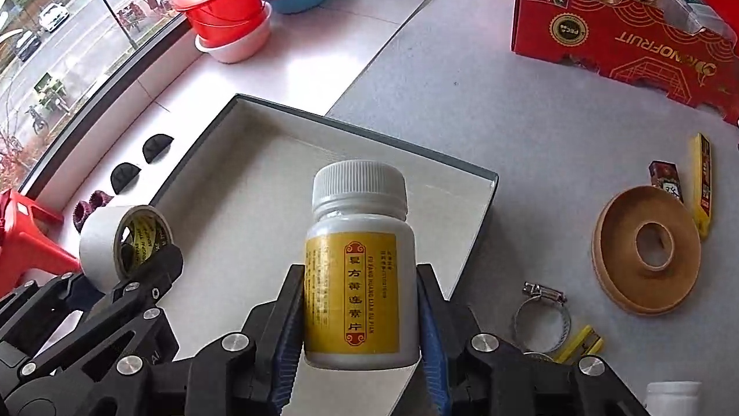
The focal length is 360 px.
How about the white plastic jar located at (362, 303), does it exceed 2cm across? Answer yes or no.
yes
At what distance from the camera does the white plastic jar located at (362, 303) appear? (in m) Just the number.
0.092
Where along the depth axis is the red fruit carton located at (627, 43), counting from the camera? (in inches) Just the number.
8.8
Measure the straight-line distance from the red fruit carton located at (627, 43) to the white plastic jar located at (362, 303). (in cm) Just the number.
29.6
